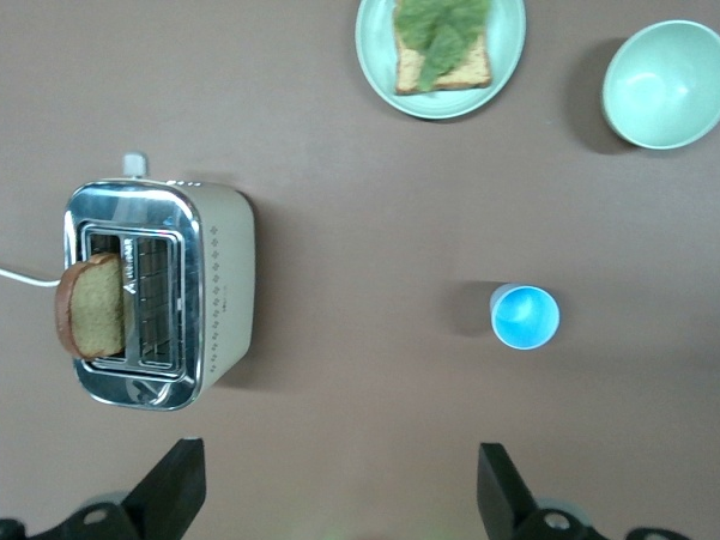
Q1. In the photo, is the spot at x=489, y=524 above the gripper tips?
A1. No.

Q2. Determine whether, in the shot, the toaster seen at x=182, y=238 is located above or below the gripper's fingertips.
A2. In the shot, the toaster seen at x=182, y=238 is above the gripper's fingertips.

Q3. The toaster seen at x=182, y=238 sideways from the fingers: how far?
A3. Roughly 7 inches left for the toaster.

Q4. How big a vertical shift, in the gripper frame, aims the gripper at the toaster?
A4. A correction of 4 inches up.

